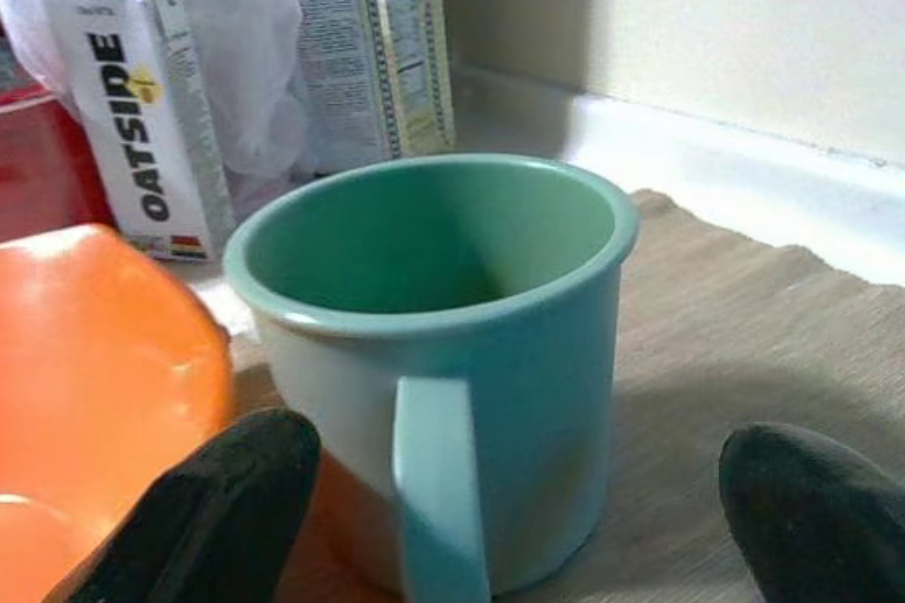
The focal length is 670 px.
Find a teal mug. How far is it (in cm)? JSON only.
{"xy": [386, 346], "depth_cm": 10.9}
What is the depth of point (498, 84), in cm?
42.7
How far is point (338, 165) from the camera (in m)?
0.371
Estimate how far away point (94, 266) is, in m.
0.177
